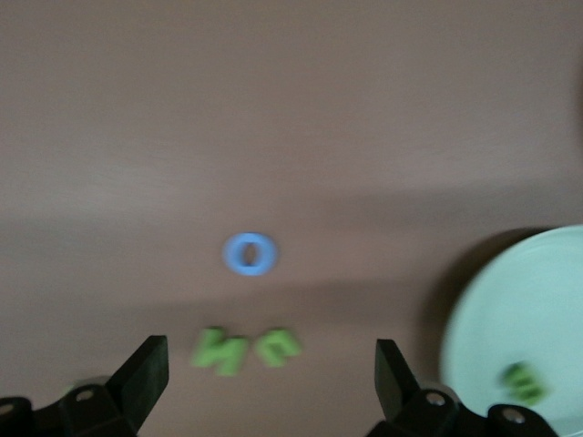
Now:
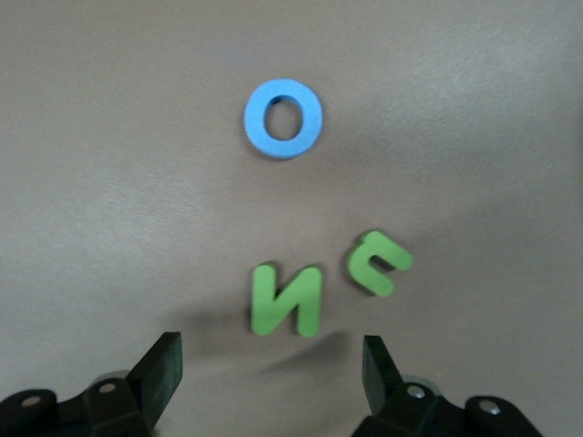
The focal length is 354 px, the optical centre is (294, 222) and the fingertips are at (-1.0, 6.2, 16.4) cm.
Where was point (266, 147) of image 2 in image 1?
[232, 266]
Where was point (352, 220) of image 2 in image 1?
[272, 318]
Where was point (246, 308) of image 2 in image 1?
[198, 348]
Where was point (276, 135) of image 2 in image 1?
[241, 262]
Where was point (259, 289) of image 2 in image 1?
[207, 340]
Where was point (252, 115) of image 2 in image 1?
[229, 247]
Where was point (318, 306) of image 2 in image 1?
[241, 361]
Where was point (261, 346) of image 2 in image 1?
[201, 374]
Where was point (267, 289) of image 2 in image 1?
[213, 341]
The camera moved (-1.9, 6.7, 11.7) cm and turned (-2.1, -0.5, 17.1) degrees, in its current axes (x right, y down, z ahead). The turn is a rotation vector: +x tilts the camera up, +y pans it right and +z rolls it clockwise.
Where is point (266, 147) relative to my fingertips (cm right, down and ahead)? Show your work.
In image 1: (232, 266)
Lens distortion: small
Without the rotation = (232, 266) rotated by (2.1, 0.5, -17.1) degrees = (249, 269)
Disparity in y = 269 - 147 = 122 px
Pixels from centre = 269 - 222 = 47 px
Depth = (focal length * move down - pixels from centre * move ahead) / disparity = (354 * 6.7 - 47 * 11.7) / 122 = (2371.8 - 549.9) / 122 = 1821.9 / 122 = 14.9 cm
Right of the camera = (x - centre x) * depth / focal length = (266 - 294) * 14.9 / 354 = -1.2 cm
Down from the camera = (y - centre y) * depth / focal length = (147 - 222) * 14.9 / 354 = -3.2 cm
From the fingertips = (right, down, depth) - fingertips = (-1.2, -3.2, 14.9) - (-1.0, 6.2, 16.4) = (-0.2, -9.4, -1.5) cm
Is that point where the fingertips would close? no
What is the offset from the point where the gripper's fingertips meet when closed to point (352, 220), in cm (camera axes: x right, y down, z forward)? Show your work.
In image 1: (272, 318)
Lens distortion: small
Without the rotation = (272, 318) rotated by (2.1, 0.5, -17.1) degrees = (302, 306)
Disparity in y = 306 - 220 = 86 px
Pixels from centre = 306 - 222 = 84 px
Depth = (focal length * move down - pixels from centre * move ahead) / disparity = (354 * 6.7 - 84 * 11.7) / 86 = (2371.8 - 982.8) / 86 = 1389 / 86 = 16.2 cm
Right of the camera = (x - centre x) * depth / focal length = (352 - 294) * 16.2 / 354 = 2.7 cm
Down from the camera = (y - centre y) * depth / focal length = (220 - 222) * 16.2 / 354 = -0.1 cm
From the fingertips = (right, down, depth) - fingertips = (2.7, -0.1, 16.2) - (-1.0, 6.2, 16.4) = (3.7, -6.3, -0.2) cm
Is that point where the fingertips would close? no
